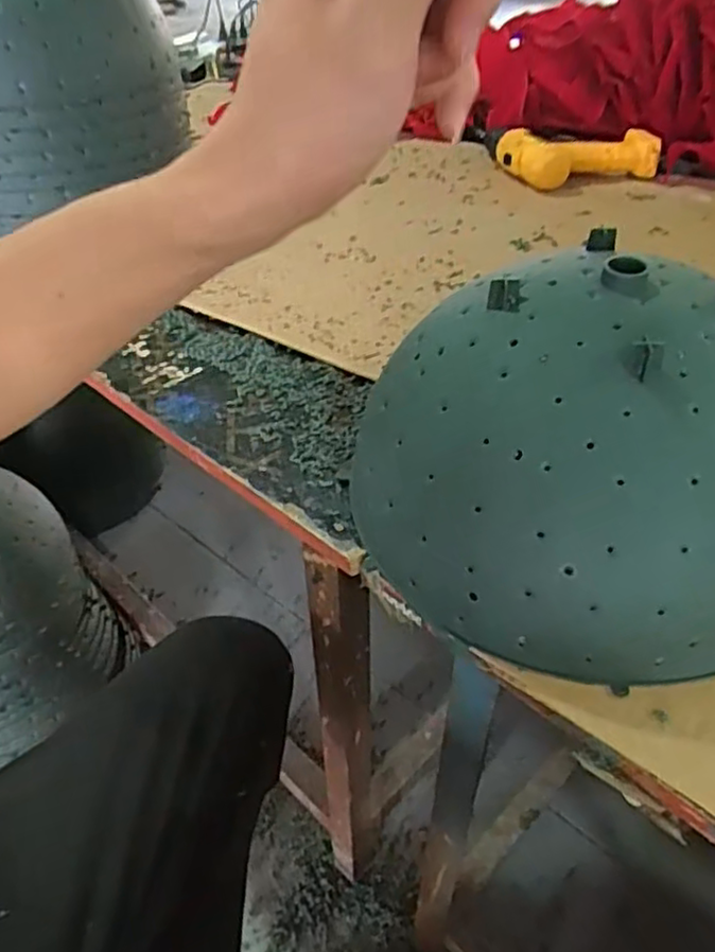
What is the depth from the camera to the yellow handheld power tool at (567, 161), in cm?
89.3
